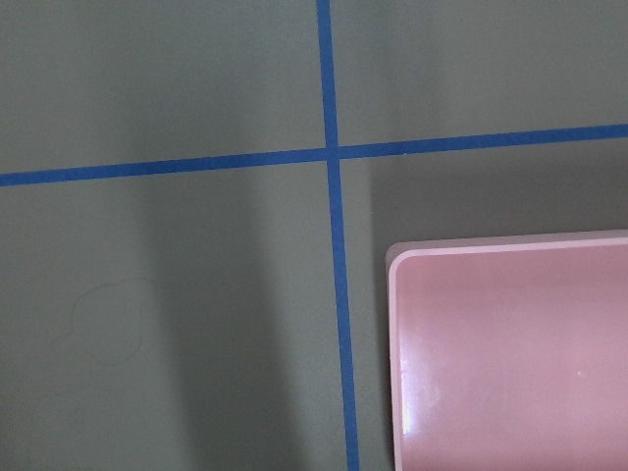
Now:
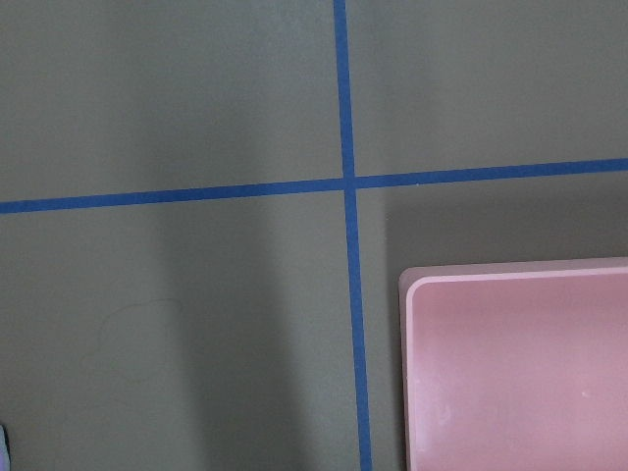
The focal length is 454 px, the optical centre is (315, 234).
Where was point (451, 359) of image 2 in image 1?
[441, 338]
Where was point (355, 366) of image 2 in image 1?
[340, 346]
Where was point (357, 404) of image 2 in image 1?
[343, 386]
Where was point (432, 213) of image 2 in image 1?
[421, 184]
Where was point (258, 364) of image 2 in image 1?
[239, 345]
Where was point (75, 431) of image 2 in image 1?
[49, 416]
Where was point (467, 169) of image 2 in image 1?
[458, 137]
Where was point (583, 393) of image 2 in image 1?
[579, 373]
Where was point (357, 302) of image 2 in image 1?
[342, 280]
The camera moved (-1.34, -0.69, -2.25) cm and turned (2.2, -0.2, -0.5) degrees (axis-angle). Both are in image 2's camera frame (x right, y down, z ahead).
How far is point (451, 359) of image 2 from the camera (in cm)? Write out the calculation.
Same point in image 1: (441, 338)
Lens distortion: small
Corrected for the turn = (441, 338) rotated by (-2.2, 0.2, 0.5) degrees = (443, 358)
Shift in x = 443 - 451 = -8 px, too small to triangulate
Depth: about 38.9 cm
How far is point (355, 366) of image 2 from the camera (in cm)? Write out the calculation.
Same point in image 1: (340, 346)
Lens distortion: small
Corrected for the turn = (340, 346) rotated by (-2.2, 0.2, 0.5) degrees = (341, 365)
Shift in x = 341 - 355 = -14 px
Pixels from centre = 341 - 315 = 26 px
Depth = (focal length * move right - pixels from centre * move ahead) / shift = (454 * (-1.34) - 26 * (-2.25)) / (-14) = (-608.36 - (-58.5)) / (-14) = -549.86 / (-14) = 39.3 cm
